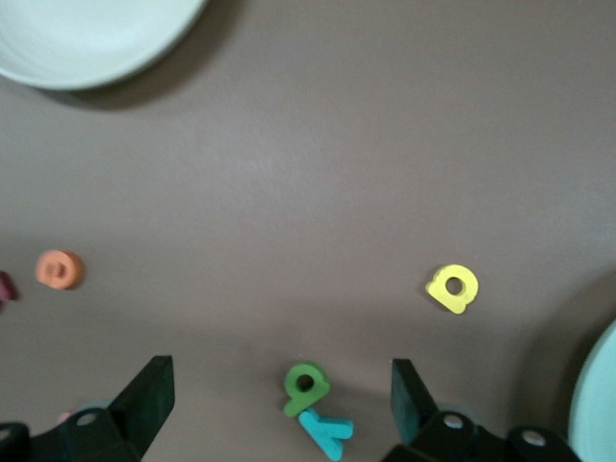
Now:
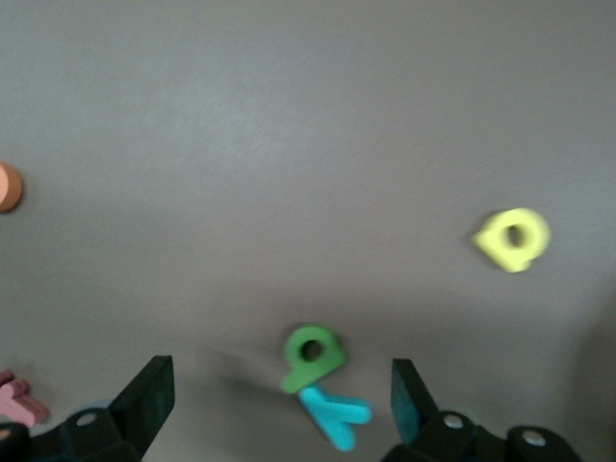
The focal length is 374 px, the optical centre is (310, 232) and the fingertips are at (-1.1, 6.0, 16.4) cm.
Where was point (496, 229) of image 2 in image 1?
[440, 280]
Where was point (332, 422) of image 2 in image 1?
[325, 438]
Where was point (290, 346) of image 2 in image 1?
[288, 379]
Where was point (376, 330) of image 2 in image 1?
[355, 364]
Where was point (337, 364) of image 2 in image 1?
[326, 392]
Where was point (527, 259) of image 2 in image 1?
[465, 303]
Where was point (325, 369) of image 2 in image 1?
[317, 396]
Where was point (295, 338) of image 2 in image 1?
[292, 373]
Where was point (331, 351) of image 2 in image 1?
[321, 383]
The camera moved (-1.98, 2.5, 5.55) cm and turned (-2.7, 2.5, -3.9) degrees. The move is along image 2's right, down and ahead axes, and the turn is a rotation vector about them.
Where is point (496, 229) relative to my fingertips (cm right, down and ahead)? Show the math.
Same point in image 1: (440, 280)
Lens distortion: small
Corrected for the turn = (440, 280) rotated by (2.7, -2.5, 3.9) degrees = (418, 270)
Disparity in x = 418 - 496 = -78 px
Pixels from centre = 418 - 310 = 108 px
Depth = (focal length × move right - pixels from centre × move ahead) / disparity = (374 × (-1.98) - 108 × 5.55) / (-78) = (-740.52 - 599.4) / (-78) = -1339.92 / (-78) = 17.2 cm
Right of the camera = (x - centre x) × depth / focal length = (496 - 310) × 17.2 / 374 = 8.6 cm
Down from the camera = (y - centre y) × depth / focal length = (229 - 232) × 17.2 / 374 = -0.1 cm
Offset = (right, down, depth) - fingertips = (8.6, -0.1, 17.2) - (-1.1, 6.0, 16.4) = (9.7, -6.1, 0.8) cm
Between the fingers? no
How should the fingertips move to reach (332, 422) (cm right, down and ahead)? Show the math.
Same point in image 1: (325, 438)
Lens distortion: small
Corrected for the turn = (325, 438) rotated by (2.7, -2.5, 3.9) degrees = (295, 416)
Disparity in x = 295 - 332 = -37 px
Pixels from centre = 295 - 310 = -15 px
Depth = (focal length × move right - pixels from centre × move ahead) / disparity = (374 × (-1.98) - (-15) × 5.55) / (-37) = (-740.52 - (-83.25)) / (-37) = -657.27 / (-37) = 17.8 cm
Right of the camera = (x - centre x) × depth / focal length = (332 - 310) × 17.8 / 374 = 1.0 cm
Down from the camera = (y - centre y) × depth / focal length = (422 - 232) × 17.8 / 374 = 9.0 cm
Offset = (right, down, depth) - fingertips = (1.0, 9.0, 17.8) - (-1.1, 6.0, 16.4) = (2.1, 3.0, 1.4) cm
Between the fingers? no
